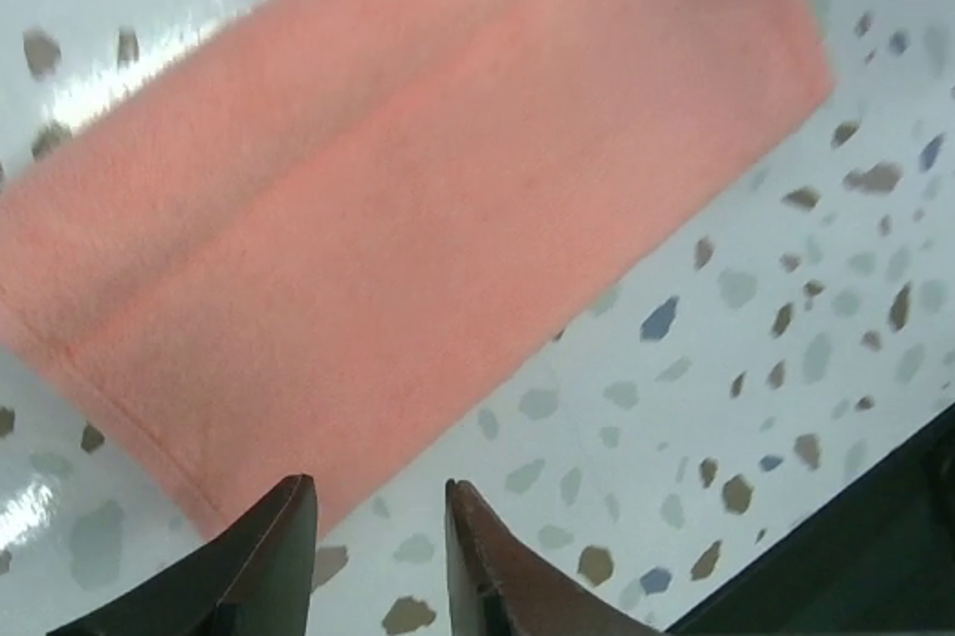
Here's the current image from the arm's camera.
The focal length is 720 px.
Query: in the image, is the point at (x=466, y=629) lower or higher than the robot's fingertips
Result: In the image, the point at (x=466, y=629) appears lower than the robot's fingertips.
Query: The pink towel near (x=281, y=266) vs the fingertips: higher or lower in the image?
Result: The pink towel near (x=281, y=266) is higher in the image.
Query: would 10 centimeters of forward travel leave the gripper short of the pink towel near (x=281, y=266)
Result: No
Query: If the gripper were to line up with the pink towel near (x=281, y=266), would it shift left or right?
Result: Left for the pink towel near (x=281, y=266).
